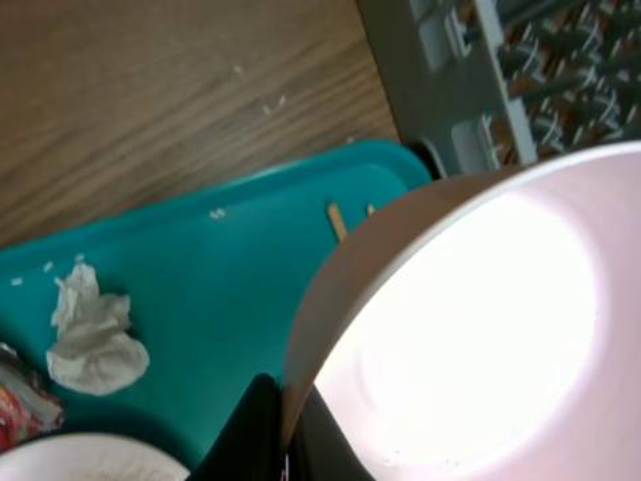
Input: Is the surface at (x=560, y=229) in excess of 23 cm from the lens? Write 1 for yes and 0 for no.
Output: 0
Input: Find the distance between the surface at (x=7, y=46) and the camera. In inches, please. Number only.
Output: 9.9
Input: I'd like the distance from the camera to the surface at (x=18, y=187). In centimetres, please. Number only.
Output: 25.7
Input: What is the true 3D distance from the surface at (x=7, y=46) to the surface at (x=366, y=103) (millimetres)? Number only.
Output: 238
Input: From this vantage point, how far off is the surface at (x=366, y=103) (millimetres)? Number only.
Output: 318
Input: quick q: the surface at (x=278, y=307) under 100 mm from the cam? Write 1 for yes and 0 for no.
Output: 0
